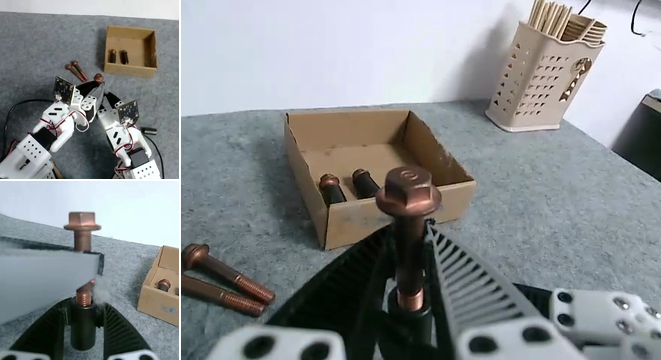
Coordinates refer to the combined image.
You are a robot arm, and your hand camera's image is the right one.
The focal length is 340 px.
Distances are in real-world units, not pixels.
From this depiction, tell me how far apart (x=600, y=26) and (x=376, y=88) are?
14.82 inches

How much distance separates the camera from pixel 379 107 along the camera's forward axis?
55.0 centimetres

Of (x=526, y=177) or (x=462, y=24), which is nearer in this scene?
(x=526, y=177)

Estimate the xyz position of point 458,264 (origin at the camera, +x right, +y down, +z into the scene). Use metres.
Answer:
(0.011, 0.024, 0.097)

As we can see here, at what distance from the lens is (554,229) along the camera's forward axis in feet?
1.334

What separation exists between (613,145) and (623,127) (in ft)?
0.223

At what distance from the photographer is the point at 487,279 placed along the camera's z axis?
0.089 m

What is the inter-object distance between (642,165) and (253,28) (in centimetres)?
136.1

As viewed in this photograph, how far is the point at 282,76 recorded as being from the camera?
44.9 cm

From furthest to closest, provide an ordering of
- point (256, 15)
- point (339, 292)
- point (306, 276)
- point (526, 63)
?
point (526, 63) > point (256, 15) > point (306, 276) > point (339, 292)

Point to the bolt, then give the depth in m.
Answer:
[408,196], 0.108 m

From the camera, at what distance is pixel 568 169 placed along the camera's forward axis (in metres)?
0.541

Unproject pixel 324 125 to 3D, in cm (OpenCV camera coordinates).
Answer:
(-11.4, -6.3, 39.4)

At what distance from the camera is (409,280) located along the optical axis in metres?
0.124

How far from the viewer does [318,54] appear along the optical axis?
0.457 m

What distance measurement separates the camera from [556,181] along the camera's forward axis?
50.2cm

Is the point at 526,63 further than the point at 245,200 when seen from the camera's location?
Yes
